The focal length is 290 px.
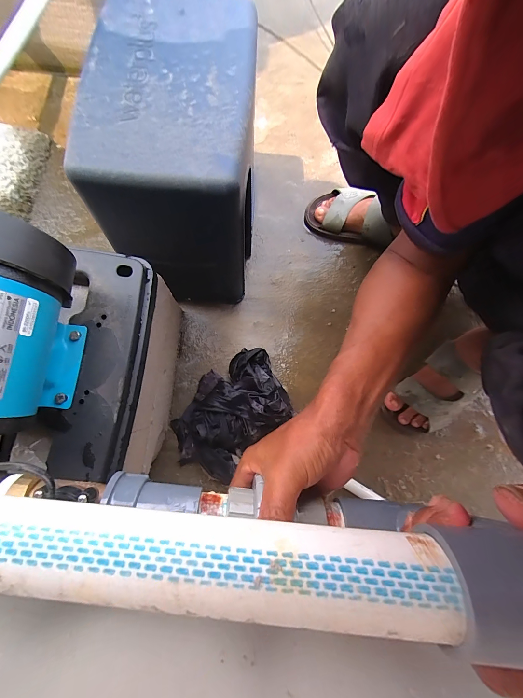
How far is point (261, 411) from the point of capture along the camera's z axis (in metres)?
0.474

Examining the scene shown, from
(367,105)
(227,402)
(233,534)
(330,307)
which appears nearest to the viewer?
(233,534)

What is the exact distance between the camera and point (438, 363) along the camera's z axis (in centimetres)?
50.5

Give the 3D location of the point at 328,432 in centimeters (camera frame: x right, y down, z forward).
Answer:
(4.9, 6.2, 21.7)

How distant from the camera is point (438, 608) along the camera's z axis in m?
0.099

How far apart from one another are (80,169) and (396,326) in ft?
1.165

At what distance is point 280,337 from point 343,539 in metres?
0.444

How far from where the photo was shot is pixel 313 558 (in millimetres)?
105

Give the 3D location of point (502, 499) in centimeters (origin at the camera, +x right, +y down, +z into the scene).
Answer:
(10.7, 6.8, 13.6)

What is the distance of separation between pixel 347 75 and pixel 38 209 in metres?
0.620

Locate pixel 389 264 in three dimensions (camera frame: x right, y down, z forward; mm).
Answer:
(138, -92, 321)

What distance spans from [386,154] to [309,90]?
61.6 centimetres

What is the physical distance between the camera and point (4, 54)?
1.304 feet

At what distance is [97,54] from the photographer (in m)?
0.303

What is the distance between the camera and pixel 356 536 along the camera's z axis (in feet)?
0.373

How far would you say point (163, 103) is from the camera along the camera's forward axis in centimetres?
29.7

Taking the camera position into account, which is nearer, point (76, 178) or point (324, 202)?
point (76, 178)

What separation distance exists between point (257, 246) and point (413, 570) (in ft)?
1.843

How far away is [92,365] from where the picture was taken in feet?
0.971

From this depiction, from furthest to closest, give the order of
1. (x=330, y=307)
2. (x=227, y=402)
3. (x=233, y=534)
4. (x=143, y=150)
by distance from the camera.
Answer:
(x=330, y=307) → (x=227, y=402) → (x=143, y=150) → (x=233, y=534)

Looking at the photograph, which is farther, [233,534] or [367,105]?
[367,105]

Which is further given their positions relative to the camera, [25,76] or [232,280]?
[25,76]

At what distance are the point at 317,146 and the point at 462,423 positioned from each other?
2.096ft
